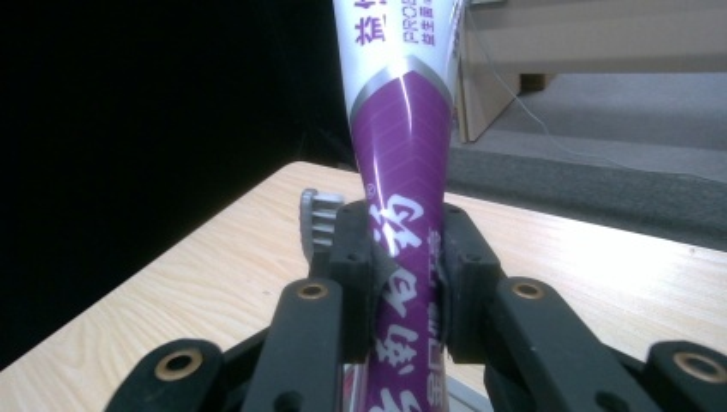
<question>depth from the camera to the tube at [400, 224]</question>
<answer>Relative to the camera, the tube at [400, 224] sits at a depth of 86 mm.</answer>
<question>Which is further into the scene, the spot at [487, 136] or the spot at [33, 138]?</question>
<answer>As for the spot at [487, 136] and the spot at [33, 138], the farther away is the spot at [487, 136].</answer>
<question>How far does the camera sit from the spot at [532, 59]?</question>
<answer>The z-distance from the camera to the spot at [532, 59] is 1279 mm.</answer>
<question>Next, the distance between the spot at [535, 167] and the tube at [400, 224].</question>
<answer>A straight line from the spot at [535, 167] to the tube at [400, 224] would be 1519 mm long.</answer>
